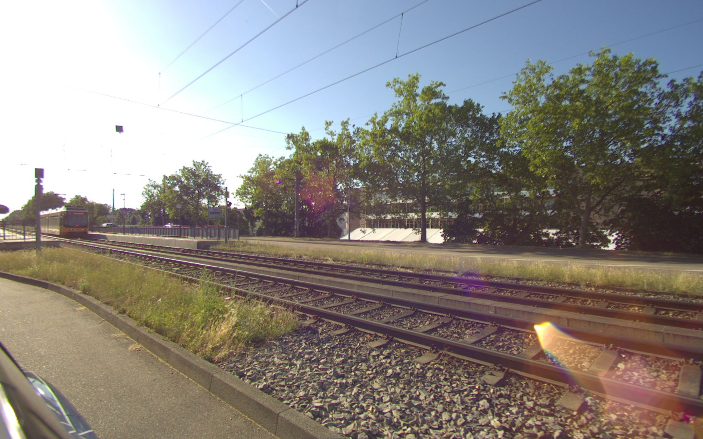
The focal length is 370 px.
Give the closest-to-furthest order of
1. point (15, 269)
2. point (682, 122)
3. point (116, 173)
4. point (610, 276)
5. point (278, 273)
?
point (610, 276) < point (278, 273) < point (15, 269) < point (682, 122) < point (116, 173)

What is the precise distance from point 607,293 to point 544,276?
2128 millimetres

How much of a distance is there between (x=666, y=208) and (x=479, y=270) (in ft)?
65.3

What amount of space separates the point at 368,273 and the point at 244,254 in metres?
7.33

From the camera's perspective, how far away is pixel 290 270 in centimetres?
1102

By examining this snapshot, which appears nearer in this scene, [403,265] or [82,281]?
[82,281]

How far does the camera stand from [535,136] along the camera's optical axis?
21574 millimetres

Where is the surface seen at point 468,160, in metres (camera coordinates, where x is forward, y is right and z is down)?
(27.47, 9.23, -4.27)

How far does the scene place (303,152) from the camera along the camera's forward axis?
36.1 meters

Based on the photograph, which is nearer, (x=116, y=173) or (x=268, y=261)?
(x=268, y=261)

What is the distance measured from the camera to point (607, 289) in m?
7.62

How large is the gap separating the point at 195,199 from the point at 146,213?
75.8 ft

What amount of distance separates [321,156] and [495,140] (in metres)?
16.9

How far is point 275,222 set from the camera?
5250 centimetres

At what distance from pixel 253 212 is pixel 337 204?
11.7 metres

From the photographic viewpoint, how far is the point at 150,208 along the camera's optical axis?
7644 cm

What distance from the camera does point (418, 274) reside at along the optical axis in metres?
9.57

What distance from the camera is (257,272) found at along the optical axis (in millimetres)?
10530

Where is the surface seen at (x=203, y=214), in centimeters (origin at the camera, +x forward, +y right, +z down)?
(6858, -2673, -71)

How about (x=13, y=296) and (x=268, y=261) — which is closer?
(x=13, y=296)

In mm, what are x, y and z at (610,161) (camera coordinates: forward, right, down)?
(21017, 15188, -3164)

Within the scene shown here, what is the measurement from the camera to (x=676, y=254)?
20.1 m

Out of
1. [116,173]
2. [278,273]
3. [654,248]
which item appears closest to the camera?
[278,273]
